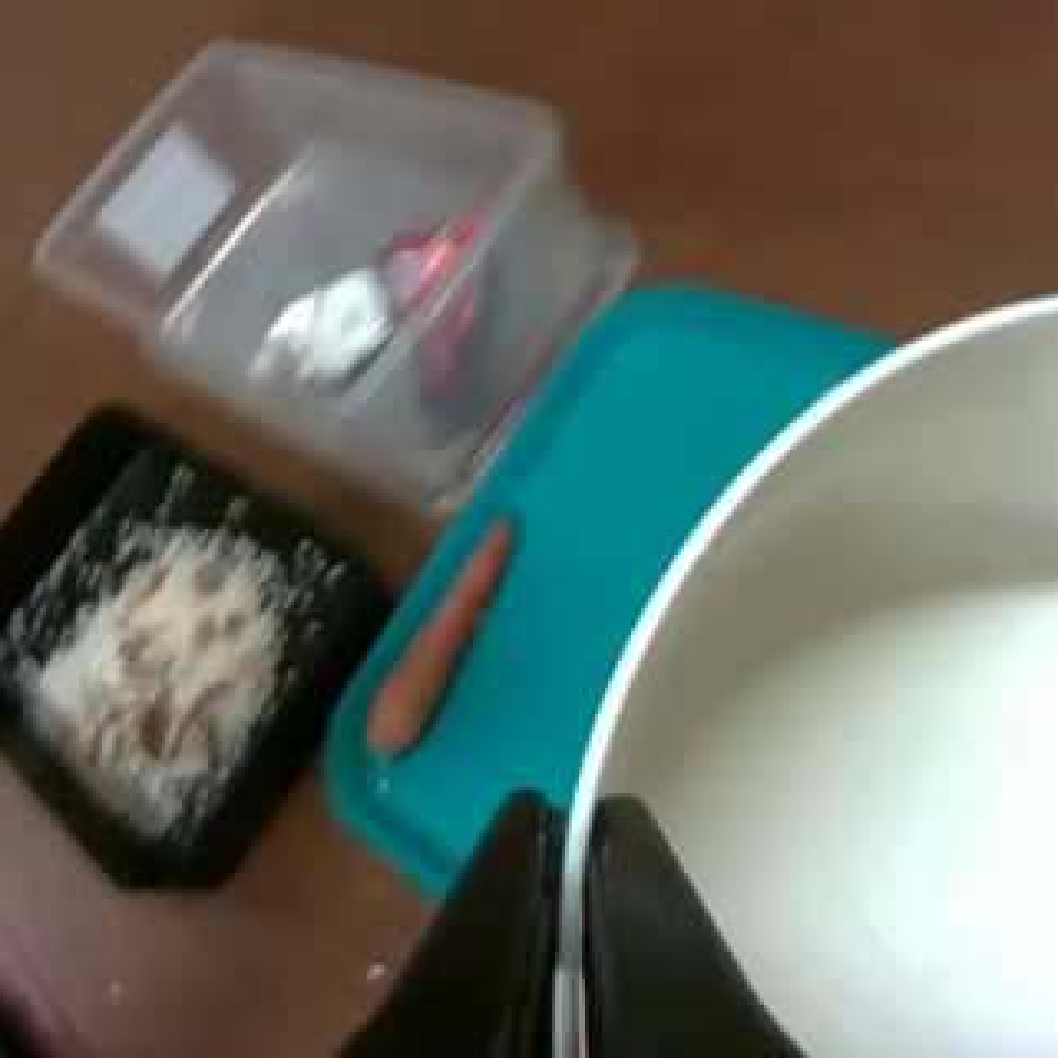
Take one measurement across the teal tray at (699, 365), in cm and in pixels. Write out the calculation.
Actual span ~ 30.3 cm
Edge pixels: (378, 847), (758, 306)
Apparent span = sqrt((758 - 378)**2 + (847 - 306)**2) = 661 px
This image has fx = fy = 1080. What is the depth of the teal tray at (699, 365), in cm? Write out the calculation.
Depth = focal length * actual span / apparent span = 1080 * 30.3 / 661 = 49.5 cm
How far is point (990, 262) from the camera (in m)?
0.50
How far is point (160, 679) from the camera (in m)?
0.56
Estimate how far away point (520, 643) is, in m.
0.50
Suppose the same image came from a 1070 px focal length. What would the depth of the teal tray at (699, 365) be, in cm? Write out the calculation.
Depth = focal length * actual span / apparent span = 1070 * 30.3 / 661 = 49.0 cm
